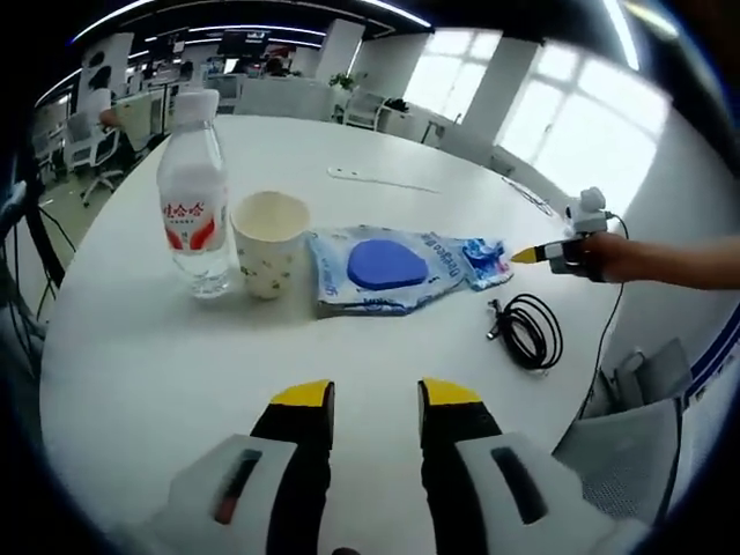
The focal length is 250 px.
Between pixel [375, 468] and pixel [399, 238], the greater distance from the camera belongs to pixel [399, 238].
From the viewpoint of this photo, pixel [524, 163] is 2164mm away.
The depth of pixel [228, 137] is 486mm.
Seen from the camera, pixel [392, 69] lies at a depth of 3666mm.
The estimated depth of pixel [268, 155] from the camera is 451mm.
The z-distance from the camera to pixel [517, 393] is 226mm.
